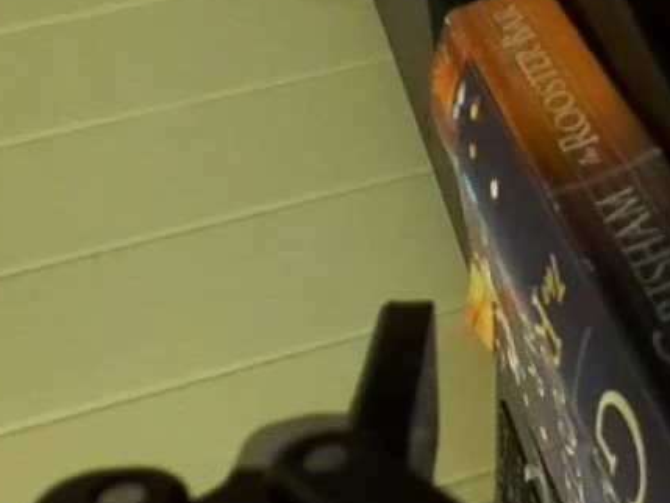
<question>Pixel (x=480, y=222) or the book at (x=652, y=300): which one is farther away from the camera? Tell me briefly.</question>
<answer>Pixel (x=480, y=222) is deeper.</answer>
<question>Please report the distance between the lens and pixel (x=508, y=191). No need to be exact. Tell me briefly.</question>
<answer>Approximately 9 inches.</answer>
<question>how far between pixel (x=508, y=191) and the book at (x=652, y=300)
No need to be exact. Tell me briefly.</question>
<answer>I'd say 2 inches.</answer>
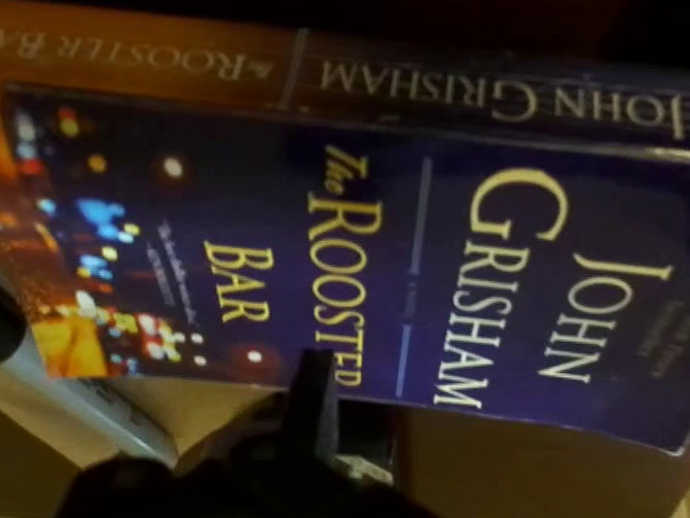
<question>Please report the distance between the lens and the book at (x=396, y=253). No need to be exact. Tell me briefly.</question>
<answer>Approximately 7 inches.</answer>
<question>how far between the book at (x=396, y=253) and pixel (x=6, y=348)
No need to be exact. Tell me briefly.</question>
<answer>I'd say 6 inches.</answer>
